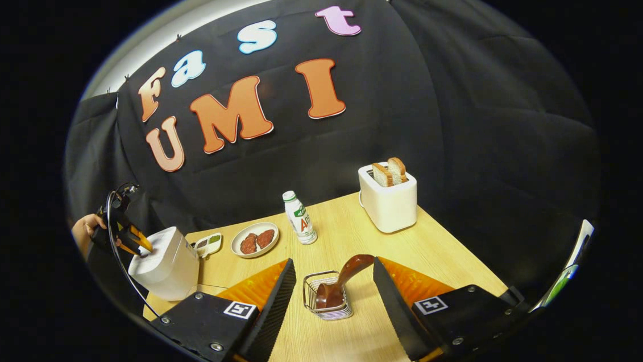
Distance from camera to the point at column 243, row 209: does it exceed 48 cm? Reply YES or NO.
YES
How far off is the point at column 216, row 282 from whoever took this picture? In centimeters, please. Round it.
43 cm
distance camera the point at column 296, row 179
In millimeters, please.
822 mm
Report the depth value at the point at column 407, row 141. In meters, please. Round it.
0.78 m
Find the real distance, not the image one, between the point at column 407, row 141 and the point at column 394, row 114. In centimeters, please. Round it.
16 cm
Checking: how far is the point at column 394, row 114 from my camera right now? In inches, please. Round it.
29 in
